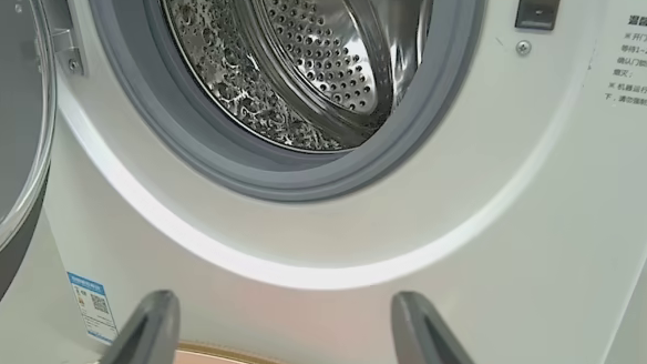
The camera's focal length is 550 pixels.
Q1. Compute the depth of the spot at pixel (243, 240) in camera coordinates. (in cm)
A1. 51.5 cm.

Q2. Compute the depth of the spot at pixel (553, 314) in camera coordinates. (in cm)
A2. 39.3 cm.

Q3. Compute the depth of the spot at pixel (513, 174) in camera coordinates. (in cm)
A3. 38.2 cm.

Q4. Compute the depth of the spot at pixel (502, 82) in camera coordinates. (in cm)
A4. 36.4 cm.

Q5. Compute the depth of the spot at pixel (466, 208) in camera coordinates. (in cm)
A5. 40.6 cm.

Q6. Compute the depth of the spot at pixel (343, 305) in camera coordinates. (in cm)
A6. 47.0 cm.

